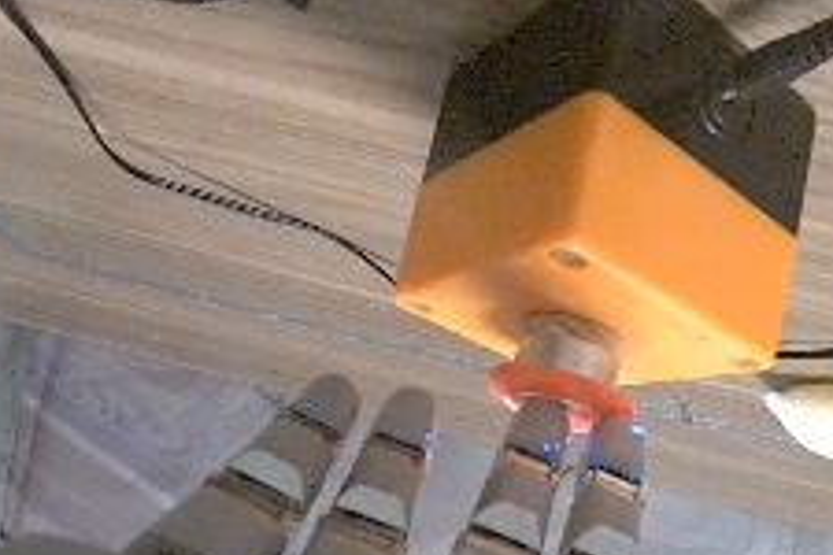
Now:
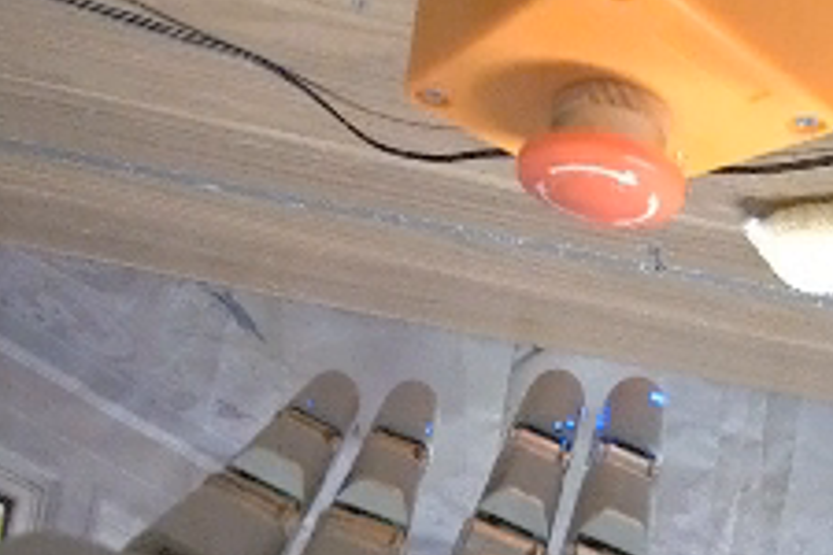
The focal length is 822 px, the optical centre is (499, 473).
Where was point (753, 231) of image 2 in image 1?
[773, 402]
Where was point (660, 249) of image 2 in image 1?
[687, 404]
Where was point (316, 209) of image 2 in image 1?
[368, 342]
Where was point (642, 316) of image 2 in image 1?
[670, 452]
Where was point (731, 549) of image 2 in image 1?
out of view
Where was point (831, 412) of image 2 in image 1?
out of view
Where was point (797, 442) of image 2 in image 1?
out of view
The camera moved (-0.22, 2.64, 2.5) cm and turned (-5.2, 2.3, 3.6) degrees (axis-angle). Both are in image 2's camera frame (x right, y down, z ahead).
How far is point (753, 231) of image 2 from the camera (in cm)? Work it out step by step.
Match in image 1: (773, 402)
Lens distortion: small, but non-square pixels can throw off triangulation
Estimated depth ~ 37.8 cm
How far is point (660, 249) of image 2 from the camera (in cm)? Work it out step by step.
Match in image 1: (687, 404)
Lens distortion: small, but non-square pixels can throw off triangulation
Estimated depth ~ 44.8 cm
